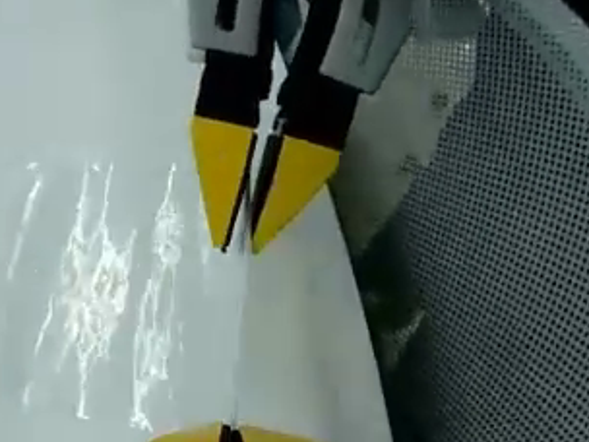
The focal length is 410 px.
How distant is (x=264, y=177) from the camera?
0.484 feet

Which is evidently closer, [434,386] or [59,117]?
[434,386]

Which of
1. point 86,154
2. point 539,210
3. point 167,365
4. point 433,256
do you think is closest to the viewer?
point 539,210

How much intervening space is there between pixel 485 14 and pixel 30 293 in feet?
1.078

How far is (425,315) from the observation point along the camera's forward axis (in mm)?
245

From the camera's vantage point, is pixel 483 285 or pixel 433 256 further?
pixel 433 256

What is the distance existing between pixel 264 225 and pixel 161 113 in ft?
0.611

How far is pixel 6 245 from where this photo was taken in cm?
23.2

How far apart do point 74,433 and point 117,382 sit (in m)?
0.041

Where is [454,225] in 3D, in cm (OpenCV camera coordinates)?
(9.7, 0.2, 23.4)

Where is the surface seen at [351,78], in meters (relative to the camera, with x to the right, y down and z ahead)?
(0.021, -0.048, 0.134)

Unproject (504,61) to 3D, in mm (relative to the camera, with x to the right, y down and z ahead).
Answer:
(122, -89, 198)

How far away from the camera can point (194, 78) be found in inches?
12.17

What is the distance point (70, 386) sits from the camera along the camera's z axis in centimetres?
19.8

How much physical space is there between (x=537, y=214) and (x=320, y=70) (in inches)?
5.57

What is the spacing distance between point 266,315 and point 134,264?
0.283ft

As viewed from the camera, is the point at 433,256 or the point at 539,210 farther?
the point at 433,256

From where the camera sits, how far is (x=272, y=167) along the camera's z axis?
0.462 feet

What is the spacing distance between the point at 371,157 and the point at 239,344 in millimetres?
153

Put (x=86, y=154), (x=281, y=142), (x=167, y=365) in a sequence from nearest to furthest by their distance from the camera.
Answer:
(x=281, y=142)
(x=167, y=365)
(x=86, y=154)

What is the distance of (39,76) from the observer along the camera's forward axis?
0.305 metres

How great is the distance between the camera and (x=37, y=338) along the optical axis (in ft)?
0.681

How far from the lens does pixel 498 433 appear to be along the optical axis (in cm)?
19.1
